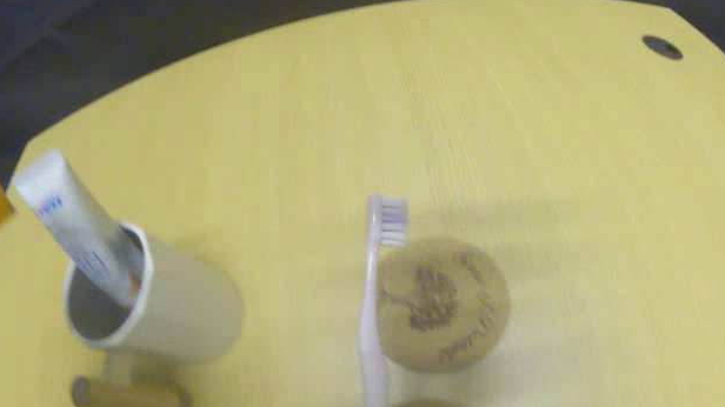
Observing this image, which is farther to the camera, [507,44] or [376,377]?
[507,44]

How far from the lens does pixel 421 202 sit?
265 millimetres

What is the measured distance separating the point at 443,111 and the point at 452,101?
0.016 meters

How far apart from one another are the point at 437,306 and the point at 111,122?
490 mm

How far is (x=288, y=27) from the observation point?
456 mm

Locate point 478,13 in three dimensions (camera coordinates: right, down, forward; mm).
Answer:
(133, -266, 389)

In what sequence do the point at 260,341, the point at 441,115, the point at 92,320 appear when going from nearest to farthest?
the point at 92,320
the point at 260,341
the point at 441,115

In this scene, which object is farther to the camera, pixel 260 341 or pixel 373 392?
pixel 260 341

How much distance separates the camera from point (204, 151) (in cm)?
34.4

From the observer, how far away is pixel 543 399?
178mm

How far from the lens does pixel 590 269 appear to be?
213 millimetres

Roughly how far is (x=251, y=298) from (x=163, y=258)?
3.56 inches

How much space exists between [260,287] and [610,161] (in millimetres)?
287

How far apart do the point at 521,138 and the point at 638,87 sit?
0.163 meters

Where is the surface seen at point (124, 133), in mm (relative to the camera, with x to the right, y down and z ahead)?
(-297, -112, 404)

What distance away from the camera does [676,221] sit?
0.699 feet

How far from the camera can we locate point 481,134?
288 mm

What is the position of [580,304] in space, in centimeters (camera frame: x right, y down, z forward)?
(13.9, 6.7, 20.3)

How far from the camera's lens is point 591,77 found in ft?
0.993

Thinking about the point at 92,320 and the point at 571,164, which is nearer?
the point at 92,320

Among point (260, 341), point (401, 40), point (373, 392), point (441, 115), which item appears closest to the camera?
point (373, 392)

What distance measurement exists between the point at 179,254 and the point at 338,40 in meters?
0.332

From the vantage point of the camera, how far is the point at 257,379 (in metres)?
0.217
